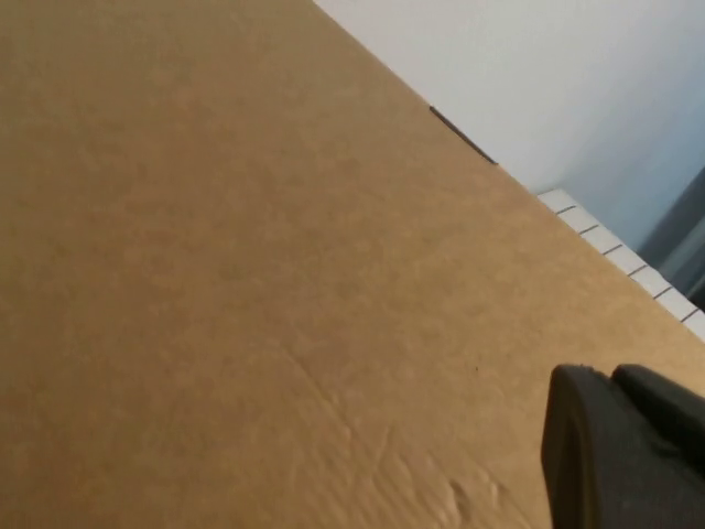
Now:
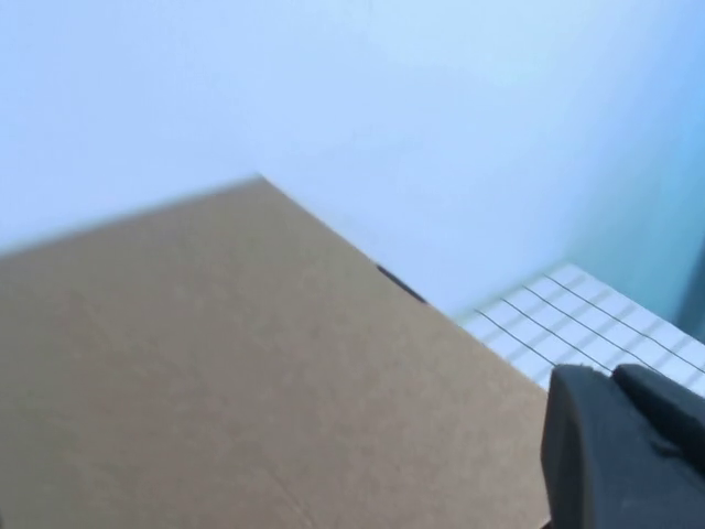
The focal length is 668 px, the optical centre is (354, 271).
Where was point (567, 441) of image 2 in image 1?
on the gripper
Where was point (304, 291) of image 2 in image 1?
[334, 115]
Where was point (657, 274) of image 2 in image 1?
[633, 221]
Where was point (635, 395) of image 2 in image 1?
on the gripper
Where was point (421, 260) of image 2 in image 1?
hidden
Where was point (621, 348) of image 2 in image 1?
hidden
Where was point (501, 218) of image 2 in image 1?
[519, 115]
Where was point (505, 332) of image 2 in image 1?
hidden
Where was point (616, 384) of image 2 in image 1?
on the gripper
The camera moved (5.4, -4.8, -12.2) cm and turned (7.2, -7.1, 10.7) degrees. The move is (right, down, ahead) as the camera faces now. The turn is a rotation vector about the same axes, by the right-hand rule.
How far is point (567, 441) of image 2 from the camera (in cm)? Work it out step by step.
Same point in image 1: it moves with the camera, so can't triangulate
Depth by eye: about 10.3 cm
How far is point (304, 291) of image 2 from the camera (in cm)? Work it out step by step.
Same point in image 1: (334, 115)
Lens distortion: small
Without the rotation = (334, 115) rotated by (-7.2, 7.1, -10.7) degrees = (396, 200)
Parallax in x = 396 - 304 = 92 px
Pixels from centre = 396 - 354 = 42 px
Depth = (focal length * move right - pixels from centre * move ahead) / parallax = (668 * 5.4 - 42 * (-12.2)) / 92 = (3607.2 - (-512.4)) / 92 = 4119.6 / 92 = 44.8 cm
